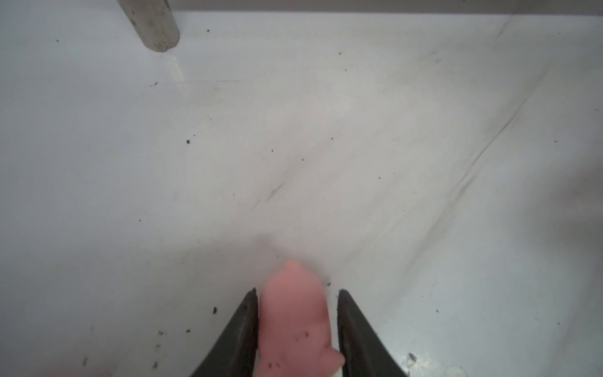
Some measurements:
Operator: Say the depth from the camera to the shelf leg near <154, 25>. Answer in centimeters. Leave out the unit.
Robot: 11.8
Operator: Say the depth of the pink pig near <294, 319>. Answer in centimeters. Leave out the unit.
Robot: 8.3
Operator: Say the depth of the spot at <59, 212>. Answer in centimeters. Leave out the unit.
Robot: 10.0
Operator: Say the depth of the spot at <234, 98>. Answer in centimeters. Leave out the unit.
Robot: 13.0
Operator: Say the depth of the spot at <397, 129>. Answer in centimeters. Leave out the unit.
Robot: 14.1
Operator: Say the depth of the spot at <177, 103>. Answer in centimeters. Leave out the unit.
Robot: 12.4
